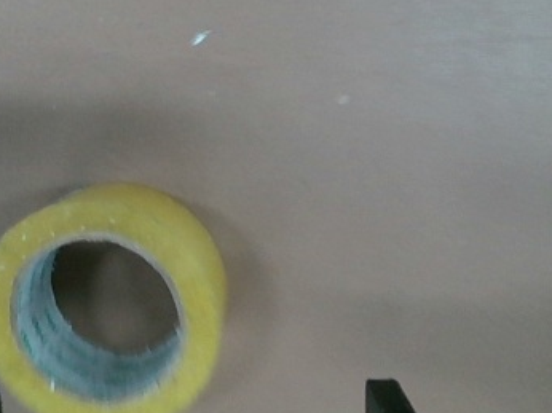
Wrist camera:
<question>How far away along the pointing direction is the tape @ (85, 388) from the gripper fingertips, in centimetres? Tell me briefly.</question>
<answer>10.7 centimeters along the approach axis.</answer>
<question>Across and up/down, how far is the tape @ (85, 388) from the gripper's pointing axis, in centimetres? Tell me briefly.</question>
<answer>Move 5.1 centimeters to the left and 5.1 centimeters down.</answer>
